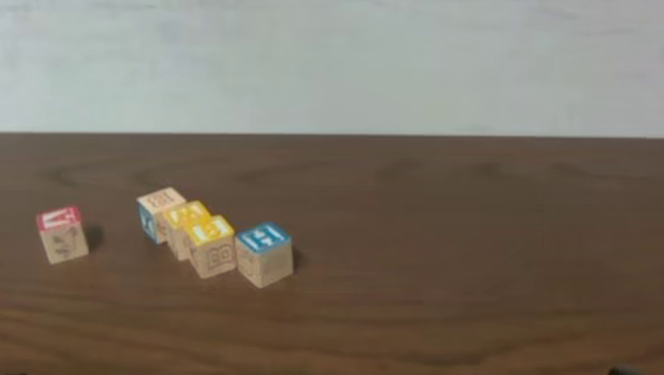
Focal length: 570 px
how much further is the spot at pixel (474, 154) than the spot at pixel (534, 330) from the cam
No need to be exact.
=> 22cm
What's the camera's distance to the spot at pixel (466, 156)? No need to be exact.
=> 57cm
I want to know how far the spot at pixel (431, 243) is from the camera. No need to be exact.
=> 43cm
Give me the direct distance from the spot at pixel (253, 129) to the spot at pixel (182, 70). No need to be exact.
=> 10cm
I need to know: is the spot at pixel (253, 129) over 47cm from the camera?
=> yes
